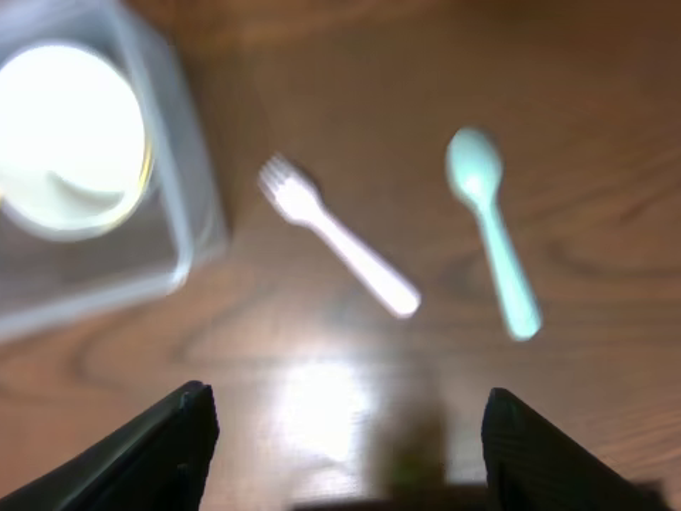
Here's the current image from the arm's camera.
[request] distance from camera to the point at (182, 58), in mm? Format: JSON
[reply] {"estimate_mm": 356}
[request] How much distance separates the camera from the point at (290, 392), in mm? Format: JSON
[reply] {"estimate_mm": 379}
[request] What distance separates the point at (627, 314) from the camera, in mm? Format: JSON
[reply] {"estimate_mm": 333}
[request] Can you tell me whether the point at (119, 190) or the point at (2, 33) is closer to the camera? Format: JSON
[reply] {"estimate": "point at (2, 33)"}
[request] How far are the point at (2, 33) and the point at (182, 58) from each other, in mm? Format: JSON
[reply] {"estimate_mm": 117}
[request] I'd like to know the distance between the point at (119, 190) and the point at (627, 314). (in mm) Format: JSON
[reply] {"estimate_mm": 399}
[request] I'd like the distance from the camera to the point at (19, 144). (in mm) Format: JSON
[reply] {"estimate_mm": 317}
